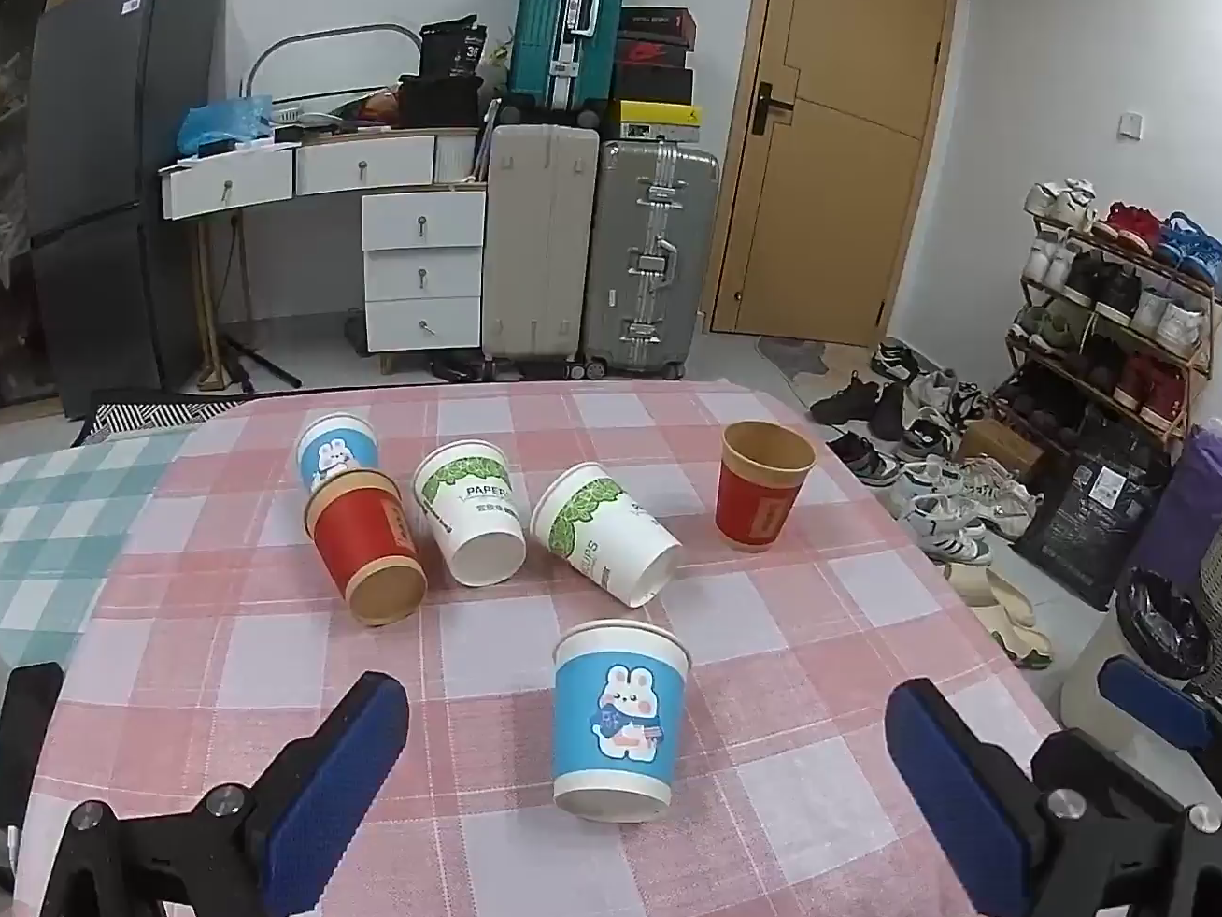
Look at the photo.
Q1. If you start at the blue bunny cup at (621,674) and move toward the red cup at (745,479) in the picture, do you go down or up?
A1. up

Q2. For grasp planning: is the width of the red cup at (745,479) more than 1 in? Yes or no?
A2. yes

Q3. Is the blue bunny cup at (621,674) at a larger or smaller distance from the camera than the red cup at (745,479)? Say farther or closer.
A3. closer

